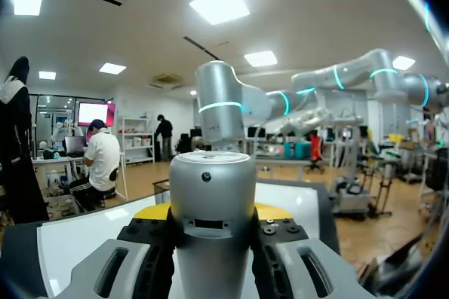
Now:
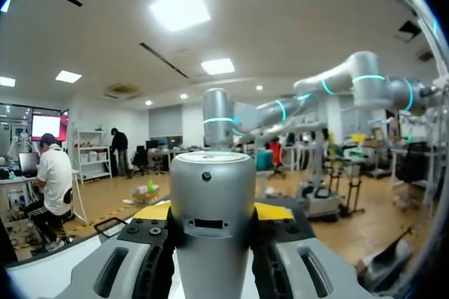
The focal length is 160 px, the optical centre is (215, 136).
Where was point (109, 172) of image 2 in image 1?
[152, 157]
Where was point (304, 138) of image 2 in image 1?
[343, 134]
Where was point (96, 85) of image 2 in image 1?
[141, 76]
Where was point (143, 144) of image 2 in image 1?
[188, 132]
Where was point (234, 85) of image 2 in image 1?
[277, 77]
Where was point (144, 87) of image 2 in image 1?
[188, 78]
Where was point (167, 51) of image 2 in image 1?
[210, 44]
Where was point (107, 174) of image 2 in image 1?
[150, 159]
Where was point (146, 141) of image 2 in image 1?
[191, 130]
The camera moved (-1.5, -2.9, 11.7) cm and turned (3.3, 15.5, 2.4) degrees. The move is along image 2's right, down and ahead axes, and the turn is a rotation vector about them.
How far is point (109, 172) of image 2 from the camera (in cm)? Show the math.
Same point in image 1: (152, 157)
Lens distortion: too large to triangulate
Depth by eye ≈ 409.8 cm
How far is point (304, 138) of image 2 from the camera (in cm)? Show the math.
Same point in image 1: (343, 134)
Lens distortion: too large to triangulate
Depth by eye ≈ 438.8 cm
